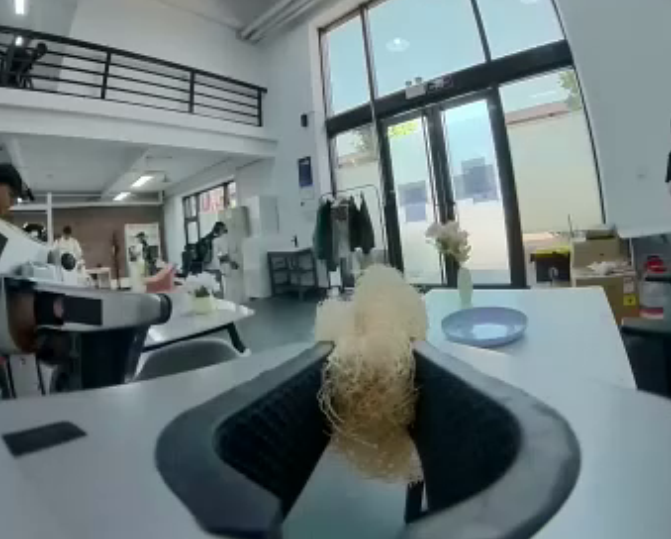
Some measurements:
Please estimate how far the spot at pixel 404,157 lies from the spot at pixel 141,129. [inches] 139
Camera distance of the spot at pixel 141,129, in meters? 3.33
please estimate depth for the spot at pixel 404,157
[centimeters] 367
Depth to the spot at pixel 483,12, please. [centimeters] 248
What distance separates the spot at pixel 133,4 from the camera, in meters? 2.91
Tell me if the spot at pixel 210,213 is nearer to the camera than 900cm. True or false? true
